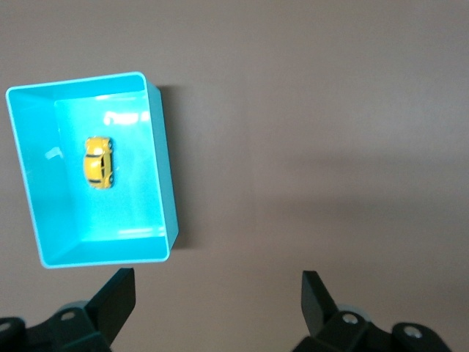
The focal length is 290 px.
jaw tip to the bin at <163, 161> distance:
39.4 centimetres
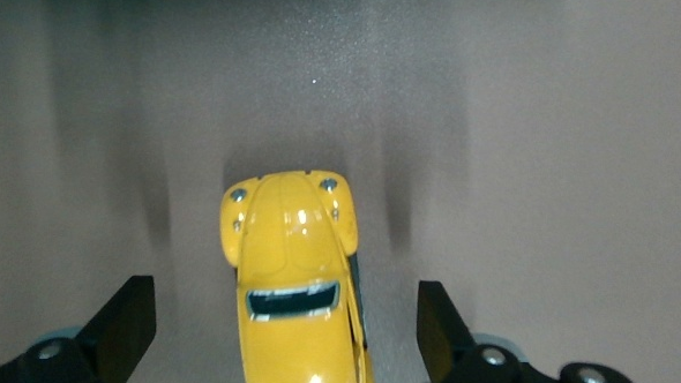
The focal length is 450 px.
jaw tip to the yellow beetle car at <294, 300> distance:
3.2 centimetres
